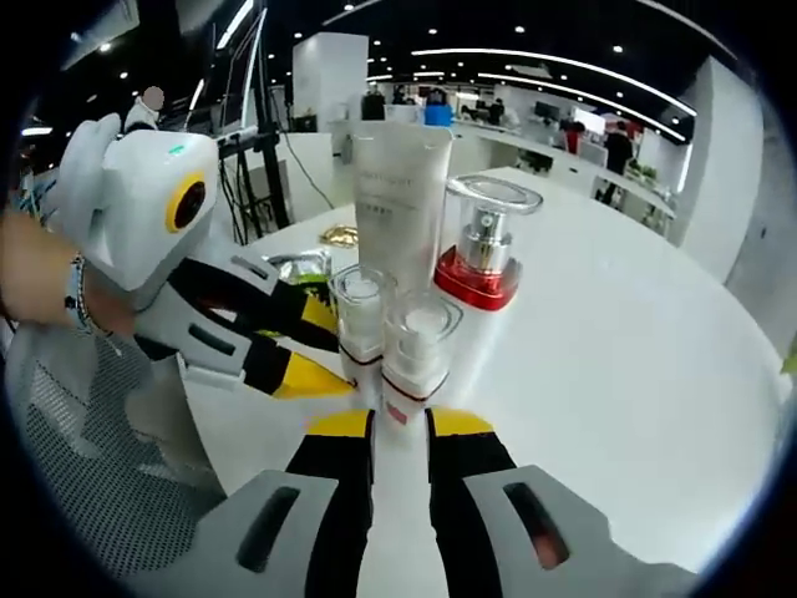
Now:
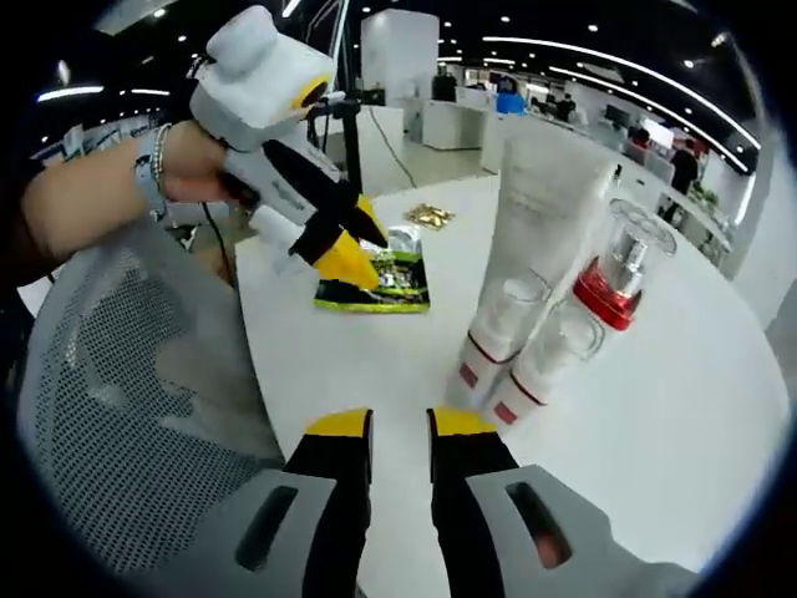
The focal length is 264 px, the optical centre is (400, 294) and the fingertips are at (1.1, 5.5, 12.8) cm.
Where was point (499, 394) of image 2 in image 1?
[385, 396]
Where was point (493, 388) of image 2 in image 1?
[379, 391]
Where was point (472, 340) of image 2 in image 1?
[343, 347]
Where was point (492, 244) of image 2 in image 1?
[358, 251]
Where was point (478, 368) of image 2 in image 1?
[356, 373]
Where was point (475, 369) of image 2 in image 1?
[355, 374]
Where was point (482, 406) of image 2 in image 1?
[381, 410]
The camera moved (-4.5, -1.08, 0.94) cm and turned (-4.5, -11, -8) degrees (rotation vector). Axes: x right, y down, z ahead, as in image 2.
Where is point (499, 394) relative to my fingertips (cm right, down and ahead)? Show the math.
Match in image 1: (385, 396)
Lens distortion: too large to triangulate
Depth by eye: about 13.5 cm
Right of the camera: about 5.6 cm
Down from the camera: about 5.7 cm
Offset = (right, down, depth) - fingertips = (5.6, 5.7, 13.5) - (1.1, 5.5, 12.8) = (4.5, 0.2, 0.7) cm
Between the fingers? maybe
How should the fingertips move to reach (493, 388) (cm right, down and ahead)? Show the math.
Match in image 1: (379, 391)
Lens distortion: too large to triangulate
Depth by eye: about 14.4 cm
Right of the camera: about 5.6 cm
Down from the camera: about 5.6 cm
Offset = (right, down, depth) - fingertips = (5.6, 5.6, 14.4) - (1.1, 5.5, 12.8) = (4.5, 0.1, 1.6) cm
Between the fingers? no
